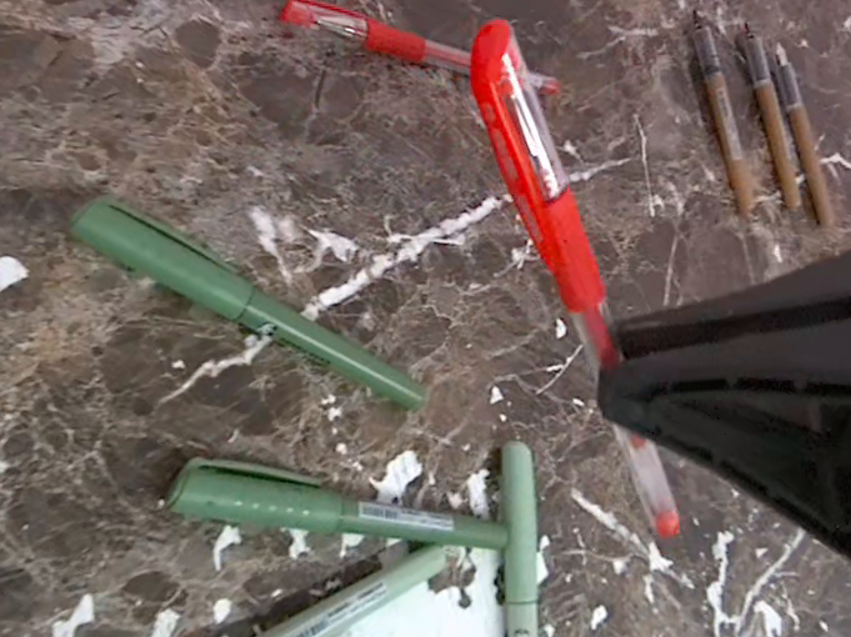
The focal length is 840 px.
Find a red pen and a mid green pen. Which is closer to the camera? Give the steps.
Red pen: pixel (383, 38), depth: about 34.8 cm
Mid green pen: pixel (124, 236), depth: about 25.9 cm
Depths: 25.9 < 34.8
Closer to the camera: mid green pen
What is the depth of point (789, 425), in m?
0.203
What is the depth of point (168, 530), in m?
0.260
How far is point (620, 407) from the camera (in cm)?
20.3
